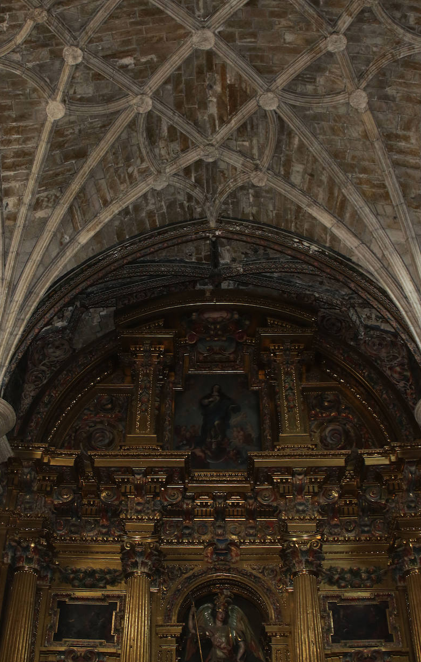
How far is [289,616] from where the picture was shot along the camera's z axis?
43.2ft

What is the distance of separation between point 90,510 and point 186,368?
10.5 feet

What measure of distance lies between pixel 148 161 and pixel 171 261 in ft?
6.71

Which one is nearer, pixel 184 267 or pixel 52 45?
pixel 52 45

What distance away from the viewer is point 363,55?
44.0 feet

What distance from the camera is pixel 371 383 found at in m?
15.4

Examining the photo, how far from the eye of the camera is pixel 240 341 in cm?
1630

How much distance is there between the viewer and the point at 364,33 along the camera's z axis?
43.2 ft

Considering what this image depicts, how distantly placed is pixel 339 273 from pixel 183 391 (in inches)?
136

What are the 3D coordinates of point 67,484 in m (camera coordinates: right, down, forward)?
(-2.26, 2.43, 14.34)

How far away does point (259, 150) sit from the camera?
48.6ft

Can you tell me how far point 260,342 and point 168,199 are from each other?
297cm

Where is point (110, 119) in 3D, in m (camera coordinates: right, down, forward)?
(-1.57, -3.32, 14.24)

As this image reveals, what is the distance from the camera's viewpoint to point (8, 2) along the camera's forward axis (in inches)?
496

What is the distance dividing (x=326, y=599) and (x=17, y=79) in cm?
892

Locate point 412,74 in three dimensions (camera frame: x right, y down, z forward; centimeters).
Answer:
(298, -378, 1332)

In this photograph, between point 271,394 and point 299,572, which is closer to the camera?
point 299,572

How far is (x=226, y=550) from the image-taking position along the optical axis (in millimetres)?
13795

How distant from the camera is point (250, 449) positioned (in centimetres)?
1502

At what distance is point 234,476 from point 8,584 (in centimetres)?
370

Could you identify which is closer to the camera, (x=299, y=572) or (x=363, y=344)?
(x=299, y=572)
